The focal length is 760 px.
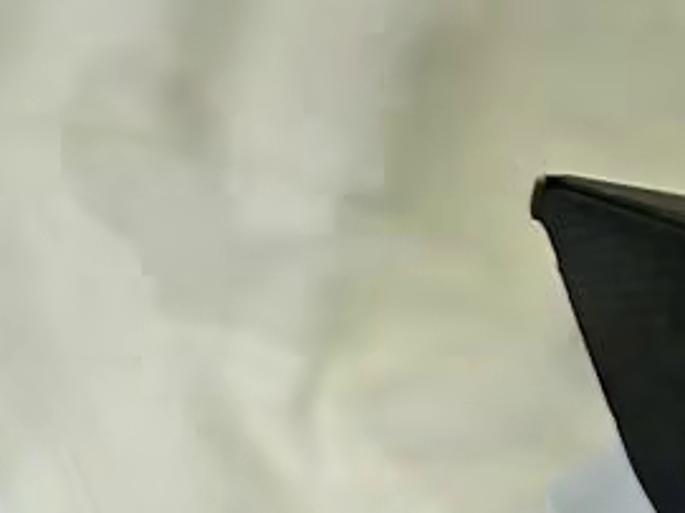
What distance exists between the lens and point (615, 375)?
0.294ft

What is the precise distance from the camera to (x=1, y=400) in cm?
17.0

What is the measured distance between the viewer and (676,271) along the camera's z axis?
0.078 meters

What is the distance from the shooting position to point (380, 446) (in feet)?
0.510

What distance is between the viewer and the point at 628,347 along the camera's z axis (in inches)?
3.42

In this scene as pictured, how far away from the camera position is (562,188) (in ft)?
0.329
